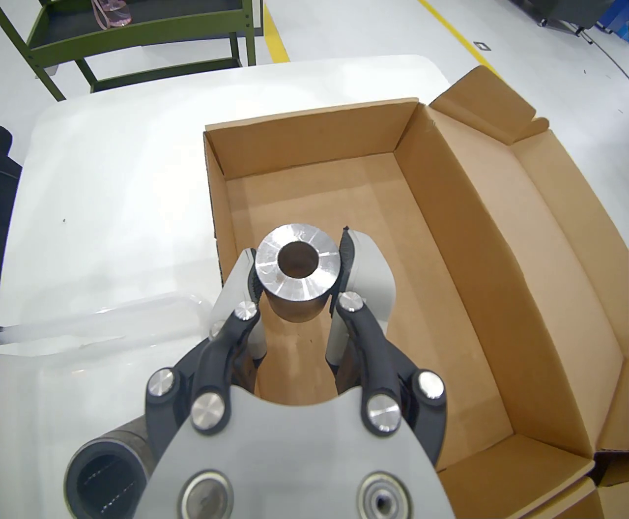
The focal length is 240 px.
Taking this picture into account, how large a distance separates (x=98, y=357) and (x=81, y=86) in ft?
5.313

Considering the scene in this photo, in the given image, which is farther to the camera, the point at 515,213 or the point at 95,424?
the point at 515,213

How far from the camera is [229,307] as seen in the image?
0.302 ft

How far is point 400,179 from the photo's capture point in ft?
0.872

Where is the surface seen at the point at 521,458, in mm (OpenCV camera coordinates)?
(157, 155, 150)

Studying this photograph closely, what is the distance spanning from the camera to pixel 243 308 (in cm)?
8.7

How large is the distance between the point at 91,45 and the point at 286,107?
74.6cm

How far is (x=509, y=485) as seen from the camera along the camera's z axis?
0.431 feet

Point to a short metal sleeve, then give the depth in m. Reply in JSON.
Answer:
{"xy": [321, 268], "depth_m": 0.107}

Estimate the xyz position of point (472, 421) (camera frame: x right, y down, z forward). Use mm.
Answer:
(138, 146, 183)

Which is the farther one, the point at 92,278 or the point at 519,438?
the point at 92,278

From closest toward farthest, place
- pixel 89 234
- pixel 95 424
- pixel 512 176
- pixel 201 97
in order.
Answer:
pixel 95 424
pixel 89 234
pixel 512 176
pixel 201 97

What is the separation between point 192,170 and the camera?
0.855 ft

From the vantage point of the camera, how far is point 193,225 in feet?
0.778

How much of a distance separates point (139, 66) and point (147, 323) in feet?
5.384

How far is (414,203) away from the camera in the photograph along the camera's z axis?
0.838 feet

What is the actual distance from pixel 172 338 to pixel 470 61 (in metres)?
2.100

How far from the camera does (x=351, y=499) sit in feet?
0.140
